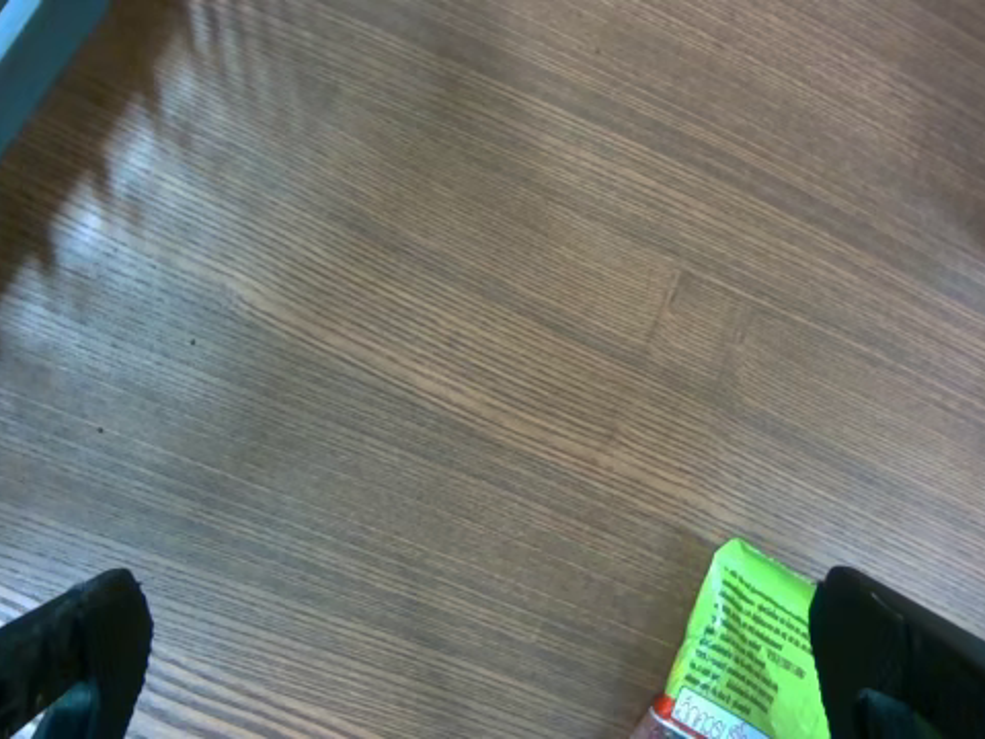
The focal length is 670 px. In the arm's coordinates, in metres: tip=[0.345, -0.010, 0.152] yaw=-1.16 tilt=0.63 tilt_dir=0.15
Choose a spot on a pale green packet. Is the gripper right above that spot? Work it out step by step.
Pale green packet: at (743, 680)
Going straight down, the gripper lands at: (404, 521)
Offset right in the picture: about 0.129 m
Offset up in the picture: about -0.059 m
Picture right, in the arm's axes = (cos(yaw), sin(yaw)) = (cos(-1.16), sin(-1.16)) = (0.399, -0.917)
Picture up, in the arm's axes = (-sin(yaw), cos(yaw)) = (0.917, 0.399)
Move = offset right * picture right + offset up * picture up = 0.129 * (0.399, -0.917) + (-0.059) * (0.917, 0.399) = (-0.003, -0.142) m
Target = tip + move = (0.345, -0.010) + (-0.003, -0.142) = (0.342, -0.152) m
Length of the move = sqrt((-0.003)^2 + (-0.142)^2) = 0.142 m
Lined up (within 0.02 m)? 0.142 >= 0.02, so no
